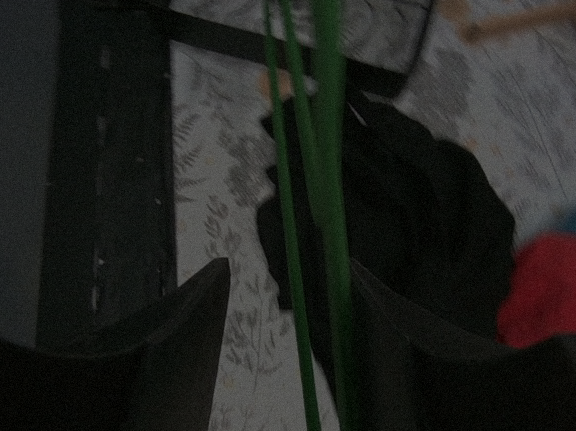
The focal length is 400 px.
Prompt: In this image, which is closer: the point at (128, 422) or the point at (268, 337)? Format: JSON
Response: {"answer": "point at (128, 422)"}

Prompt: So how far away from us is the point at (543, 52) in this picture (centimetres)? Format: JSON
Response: {"answer_cm": 46.3}

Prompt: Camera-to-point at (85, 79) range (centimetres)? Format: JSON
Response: {"answer_cm": 44.0}

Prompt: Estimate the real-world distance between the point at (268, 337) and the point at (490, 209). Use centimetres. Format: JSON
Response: {"answer_cm": 25.3}

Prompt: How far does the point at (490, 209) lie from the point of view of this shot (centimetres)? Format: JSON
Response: {"answer_cm": 39.2}

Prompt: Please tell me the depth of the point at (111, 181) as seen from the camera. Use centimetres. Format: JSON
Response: {"answer_cm": 41.3}

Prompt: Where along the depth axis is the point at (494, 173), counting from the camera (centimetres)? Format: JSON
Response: {"answer_cm": 42.6}

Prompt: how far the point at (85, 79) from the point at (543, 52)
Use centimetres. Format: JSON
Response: {"answer_cm": 52.9}

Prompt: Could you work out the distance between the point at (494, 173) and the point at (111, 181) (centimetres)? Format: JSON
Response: {"answer_cm": 40.7}

